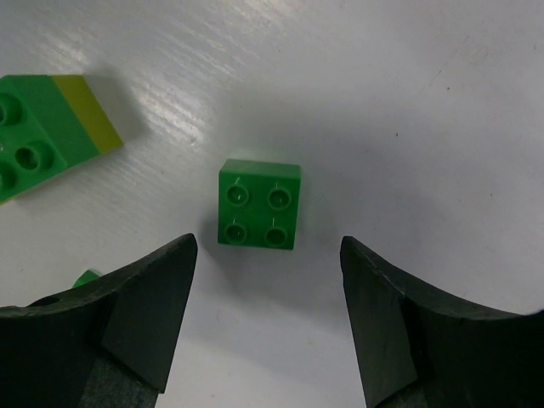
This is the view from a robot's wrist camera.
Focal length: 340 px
distance the small dark green square lego @ (259, 204) and the green-on-yellow-green stacked lego @ (42, 136)
Approx. 7.5 cm.
Work out which of the small dark green square lego @ (259, 204) and the spot at pixel (270, 386) is closer to the camera.
The small dark green square lego @ (259, 204).
Next, the distance between the spot at pixel (86, 196) and the spot at pixel (25, 262).
Approx. 5.3 cm.
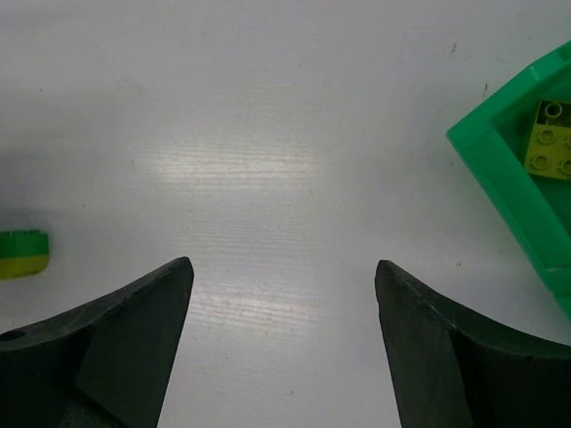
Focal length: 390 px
distance the yellow-green brick @ (560, 137) and the two-colour brick @ (12, 254)
Approx. 42.6 cm.
Work out which of the two-colour brick @ (12, 254) and the green tray @ (509, 187) is closer to the camera.
The green tray.
Next, the distance between the green tray @ (509, 187) and the spot at pixel (69, 160).
Approx. 35.6 cm.
